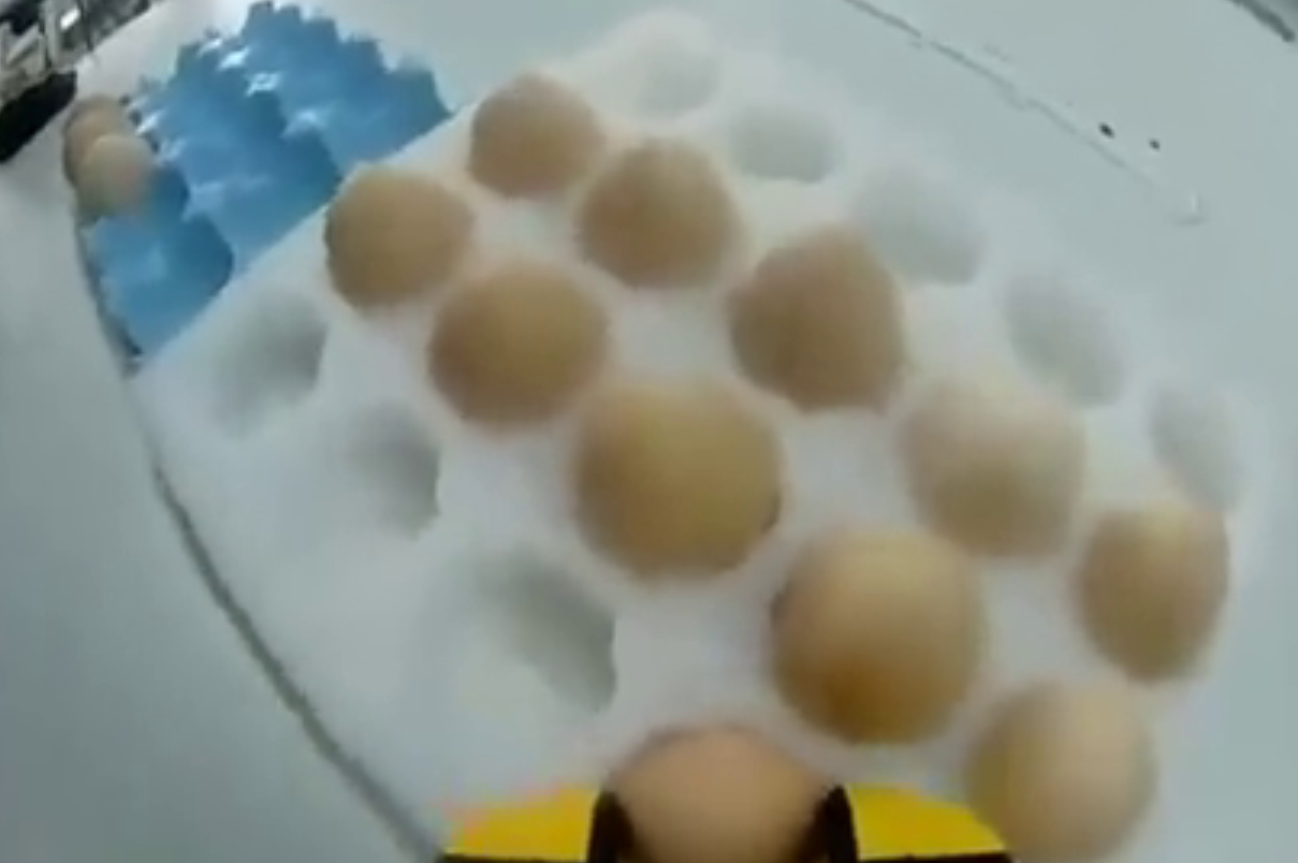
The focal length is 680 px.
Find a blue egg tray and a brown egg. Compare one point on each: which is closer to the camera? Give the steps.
Blue egg tray: pixel (259, 117), depth ≈ 19.3 cm
Brown egg: pixel (884, 613), depth ≈ 12.0 cm
Comparison: 12.0 < 19.3
Closer to the camera: brown egg
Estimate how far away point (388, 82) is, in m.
0.21
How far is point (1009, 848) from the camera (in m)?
0.11
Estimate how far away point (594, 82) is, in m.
0.20
